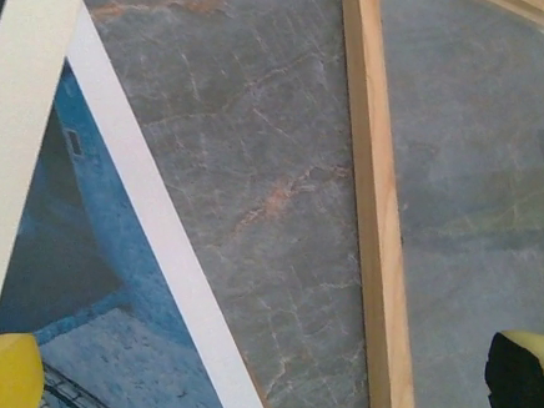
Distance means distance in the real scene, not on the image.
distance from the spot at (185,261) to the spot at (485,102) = 253 millimeters.
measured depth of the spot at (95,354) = 176 millimeters.
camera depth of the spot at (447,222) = 298 millimeters.
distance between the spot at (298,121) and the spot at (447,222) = 117 millimeters.
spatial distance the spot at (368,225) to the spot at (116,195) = 126 millimeters.
